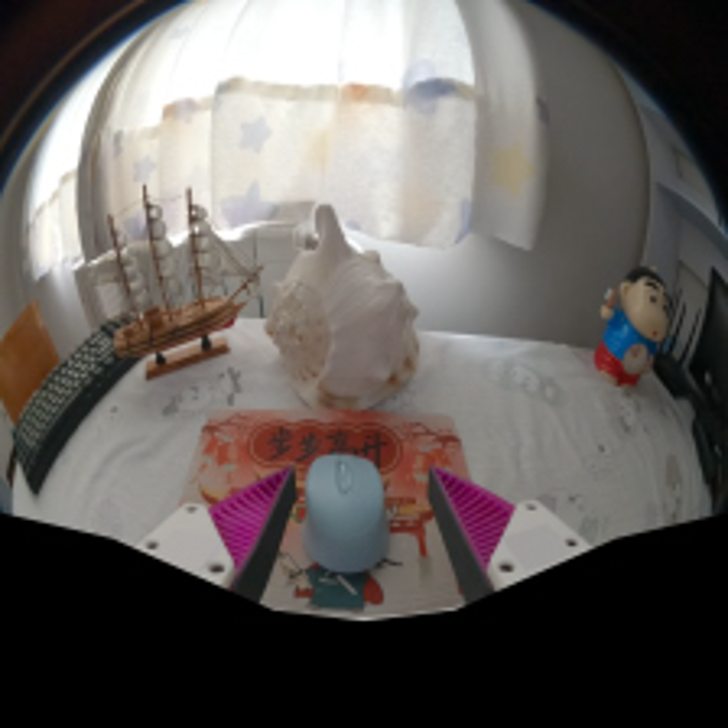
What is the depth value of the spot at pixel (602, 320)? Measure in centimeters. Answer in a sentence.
Along the camera's viewing axis, the spot at pixel (602, 320) is 61.8 centimeters out.
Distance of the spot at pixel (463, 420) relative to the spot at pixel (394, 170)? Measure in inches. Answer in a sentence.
The distance of the spot at pixel (394, 170) from the spot at pixel (463, 420) is about 16.0 inches.
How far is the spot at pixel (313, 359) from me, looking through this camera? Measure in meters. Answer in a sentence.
From the lens, the spot at pixel (313, 359) is about 0.283 meters away.
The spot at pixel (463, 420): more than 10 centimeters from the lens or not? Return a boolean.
True
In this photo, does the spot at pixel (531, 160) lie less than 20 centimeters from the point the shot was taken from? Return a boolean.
False
